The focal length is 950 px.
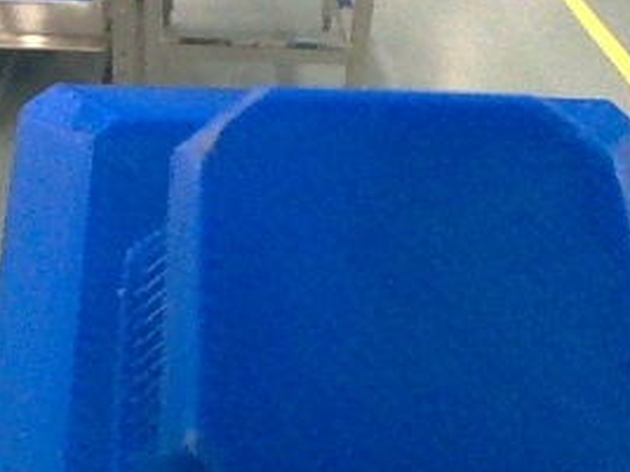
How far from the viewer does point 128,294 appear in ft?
0.214

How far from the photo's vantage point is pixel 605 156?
2.72 inches

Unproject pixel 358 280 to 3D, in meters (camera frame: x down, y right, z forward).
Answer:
(0.003, 0.003, 0.063)

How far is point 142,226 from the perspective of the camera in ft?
0.219

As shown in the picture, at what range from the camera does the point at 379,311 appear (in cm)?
6.3

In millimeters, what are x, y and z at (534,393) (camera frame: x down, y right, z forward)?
(10, 14, 64)

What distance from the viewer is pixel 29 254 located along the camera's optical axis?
0.211ft

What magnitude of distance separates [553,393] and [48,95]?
0.042 m

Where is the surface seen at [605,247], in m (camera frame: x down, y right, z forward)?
(0.001, 0.019, 0.067)

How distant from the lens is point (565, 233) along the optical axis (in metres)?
0.068

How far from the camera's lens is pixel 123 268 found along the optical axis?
66 mm

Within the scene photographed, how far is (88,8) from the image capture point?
1.864 meters

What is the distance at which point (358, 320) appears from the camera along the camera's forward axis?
6.3cm
